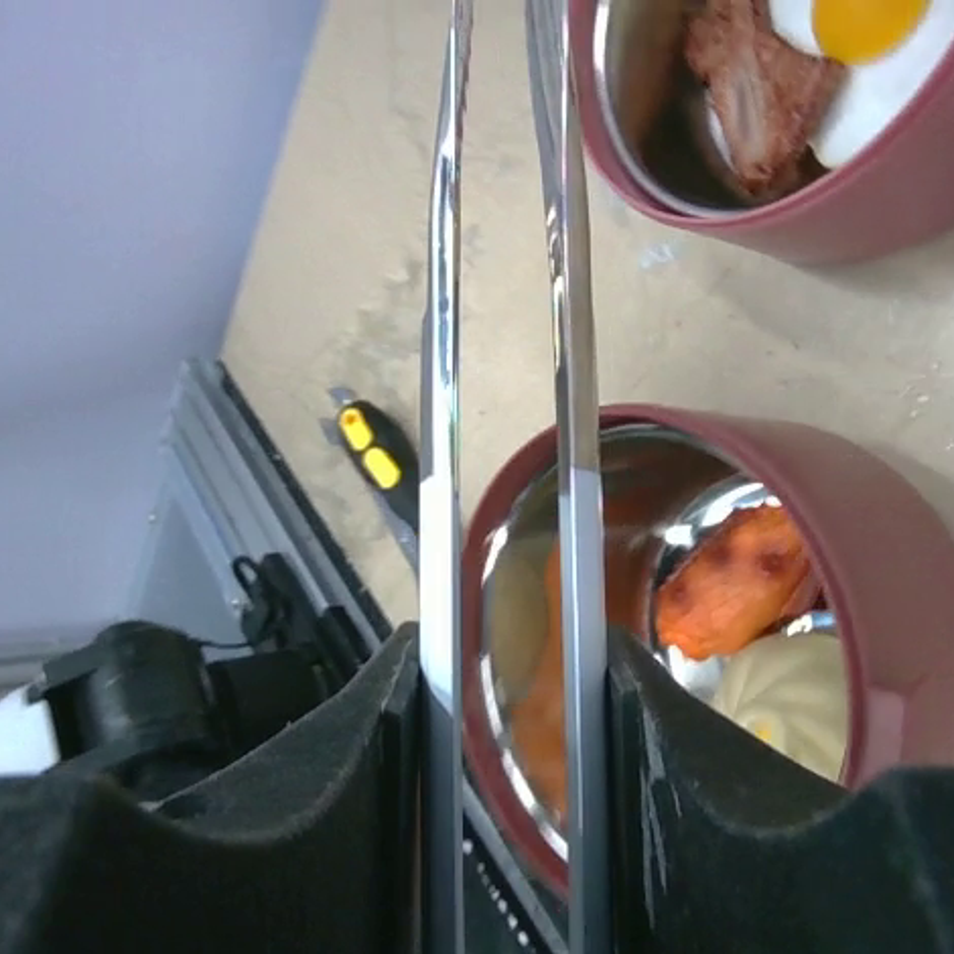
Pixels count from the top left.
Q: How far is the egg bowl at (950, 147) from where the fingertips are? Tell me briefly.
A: 175mm, roughly.
